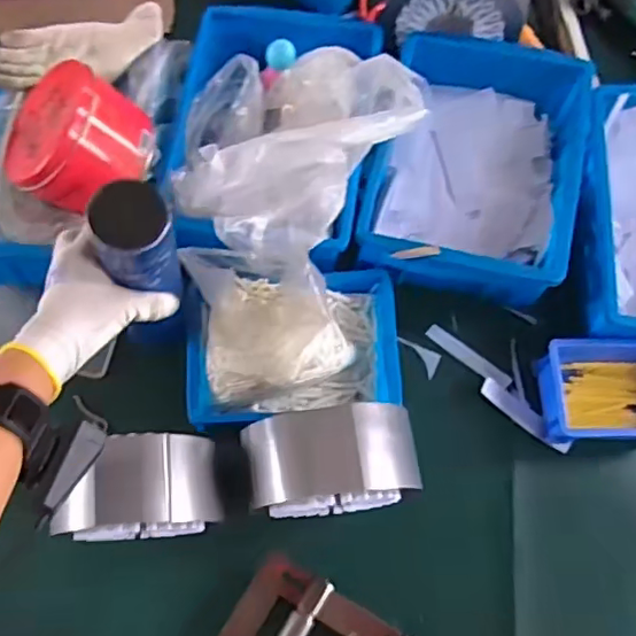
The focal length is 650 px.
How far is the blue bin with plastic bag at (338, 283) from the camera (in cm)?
61.2
